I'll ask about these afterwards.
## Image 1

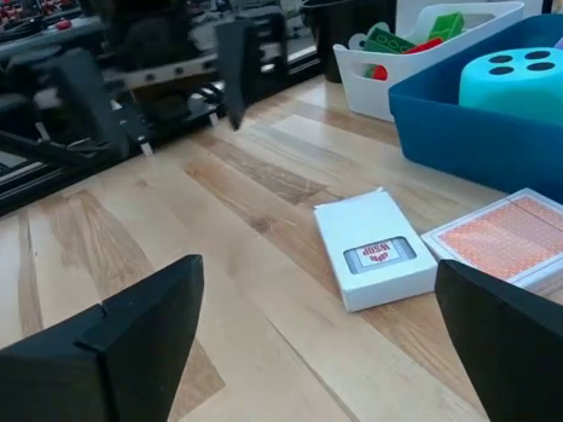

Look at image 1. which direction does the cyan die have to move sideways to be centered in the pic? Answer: left
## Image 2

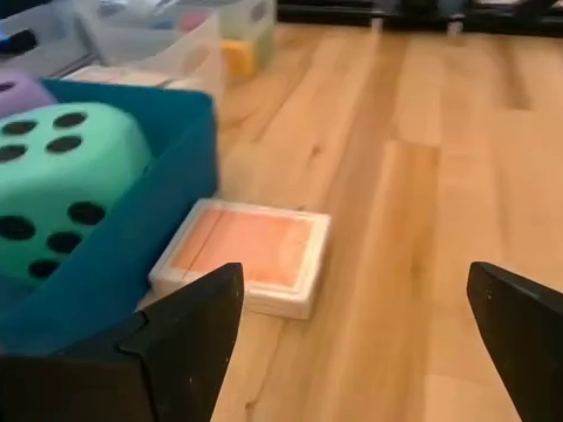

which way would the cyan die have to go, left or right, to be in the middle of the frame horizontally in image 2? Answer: right
